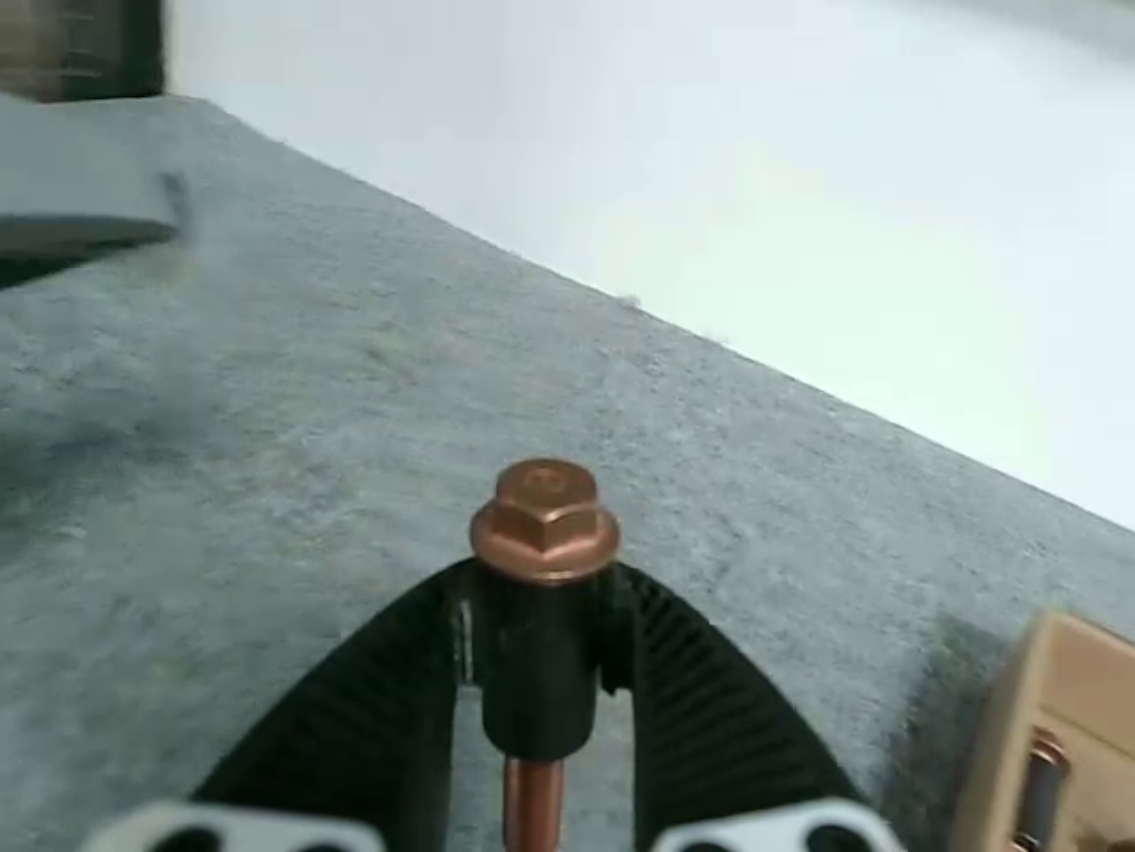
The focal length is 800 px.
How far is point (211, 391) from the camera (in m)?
0.34
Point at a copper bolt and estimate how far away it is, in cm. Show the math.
Pixel: (545, 533)
Edges: (479, 556), (596, 497)
Apparent size = √((596 − 479)² + (556 − 497)²) = 131 px
Physical size ≈ 1.9 cm
Depth = focal length × physical size / apparent size = 800 × 1.9 / 131 = 11.6 cm
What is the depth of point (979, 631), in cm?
32.1
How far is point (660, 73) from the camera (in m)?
0.45
